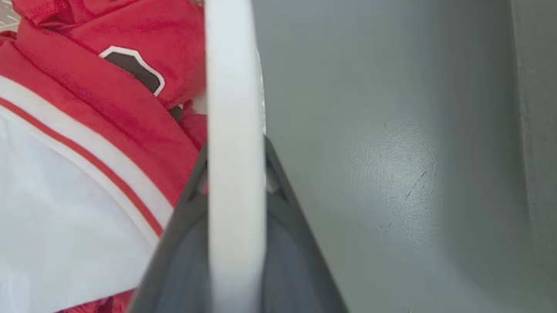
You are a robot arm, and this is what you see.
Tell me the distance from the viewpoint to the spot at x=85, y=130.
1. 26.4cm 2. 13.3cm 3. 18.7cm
2.
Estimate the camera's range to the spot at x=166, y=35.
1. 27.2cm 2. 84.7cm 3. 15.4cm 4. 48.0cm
3.
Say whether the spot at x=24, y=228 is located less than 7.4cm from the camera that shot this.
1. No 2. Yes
1.
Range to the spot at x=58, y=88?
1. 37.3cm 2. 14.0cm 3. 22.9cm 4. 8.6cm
2.
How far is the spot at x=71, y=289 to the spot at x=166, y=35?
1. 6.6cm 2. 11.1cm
2.
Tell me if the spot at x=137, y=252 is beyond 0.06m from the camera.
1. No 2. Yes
2.
